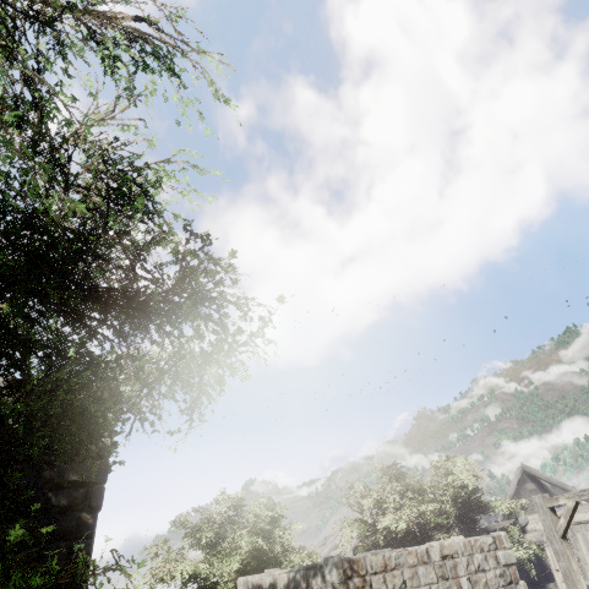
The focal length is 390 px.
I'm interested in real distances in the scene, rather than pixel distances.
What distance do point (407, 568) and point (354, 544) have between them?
2152 centimetres

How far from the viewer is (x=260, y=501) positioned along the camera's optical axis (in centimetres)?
1891

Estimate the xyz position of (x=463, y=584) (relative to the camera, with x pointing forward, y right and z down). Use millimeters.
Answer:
(9285, 4295, 7360)

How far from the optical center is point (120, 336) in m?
4.03

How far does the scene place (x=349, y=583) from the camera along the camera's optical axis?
8176 millimetres

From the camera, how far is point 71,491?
281 inches

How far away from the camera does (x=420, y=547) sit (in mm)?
9393

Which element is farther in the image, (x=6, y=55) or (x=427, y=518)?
(x=427, y=518)

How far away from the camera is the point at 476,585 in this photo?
942cm

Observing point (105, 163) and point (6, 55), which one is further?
point (105, 163)

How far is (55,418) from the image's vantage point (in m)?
3.49

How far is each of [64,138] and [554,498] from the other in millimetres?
11023

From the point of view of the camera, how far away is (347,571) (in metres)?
8.30

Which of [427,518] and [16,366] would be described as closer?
[16,366]

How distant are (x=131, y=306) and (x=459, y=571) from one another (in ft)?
35.1

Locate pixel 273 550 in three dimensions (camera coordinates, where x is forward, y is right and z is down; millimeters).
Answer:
(15438, -788, 10381)

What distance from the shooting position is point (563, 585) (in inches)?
630

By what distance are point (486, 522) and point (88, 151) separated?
70.8 m

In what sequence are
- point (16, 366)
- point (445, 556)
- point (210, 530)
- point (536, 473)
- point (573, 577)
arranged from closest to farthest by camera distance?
point (16, 366)
point (573, 577)
point (445, 556)
point (210, 530)
point (536, 473)

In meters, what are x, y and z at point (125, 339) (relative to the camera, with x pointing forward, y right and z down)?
(4.01, -1.66, 0.47)

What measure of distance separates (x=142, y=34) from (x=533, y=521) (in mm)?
26091

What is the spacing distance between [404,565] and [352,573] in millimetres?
1534

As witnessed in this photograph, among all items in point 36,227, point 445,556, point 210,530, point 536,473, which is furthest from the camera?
point 536,473
